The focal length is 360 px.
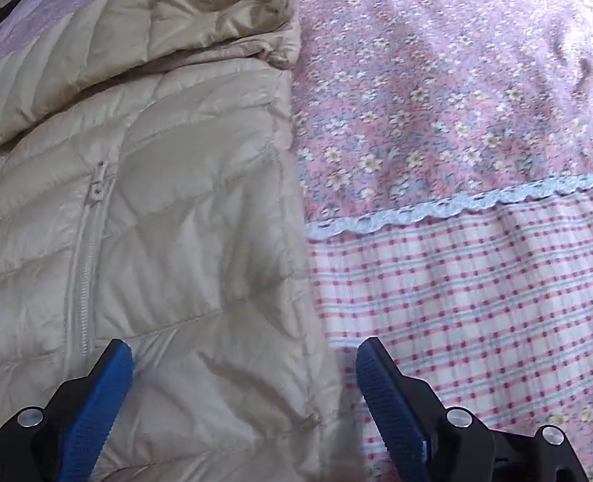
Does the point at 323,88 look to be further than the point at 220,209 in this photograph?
Yes

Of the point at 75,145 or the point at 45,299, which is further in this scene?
the point at 75,145

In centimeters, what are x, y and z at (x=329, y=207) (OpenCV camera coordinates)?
(1.4, -1.4, 15.7)

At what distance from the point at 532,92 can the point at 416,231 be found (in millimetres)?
148

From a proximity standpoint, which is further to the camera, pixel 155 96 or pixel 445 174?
pixel 155 96

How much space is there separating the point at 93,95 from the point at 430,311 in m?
0.245

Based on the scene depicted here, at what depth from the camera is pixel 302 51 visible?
224 millimetres

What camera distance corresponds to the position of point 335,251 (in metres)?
0.144

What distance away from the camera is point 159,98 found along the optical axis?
0.616ft

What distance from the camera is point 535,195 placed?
14.5 cm

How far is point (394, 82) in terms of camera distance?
0.641ft

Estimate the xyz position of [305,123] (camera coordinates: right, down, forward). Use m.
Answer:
(0.006, -0.062, 0.183)

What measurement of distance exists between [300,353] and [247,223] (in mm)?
48

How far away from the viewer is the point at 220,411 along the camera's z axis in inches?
3.80

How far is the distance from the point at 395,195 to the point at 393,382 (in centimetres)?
8.8

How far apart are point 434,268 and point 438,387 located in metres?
0.045

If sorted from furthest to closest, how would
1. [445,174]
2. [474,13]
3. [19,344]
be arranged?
[474,13] > [445,174] > [19,344]

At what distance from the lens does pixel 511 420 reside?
0.322 feet

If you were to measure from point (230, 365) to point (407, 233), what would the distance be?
0.086m

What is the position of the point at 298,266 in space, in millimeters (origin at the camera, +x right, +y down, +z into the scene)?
(1, 8, 113)

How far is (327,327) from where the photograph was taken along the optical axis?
0.413 feet

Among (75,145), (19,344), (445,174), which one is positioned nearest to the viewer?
(19,344)

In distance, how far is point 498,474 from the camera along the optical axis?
59 millimetres
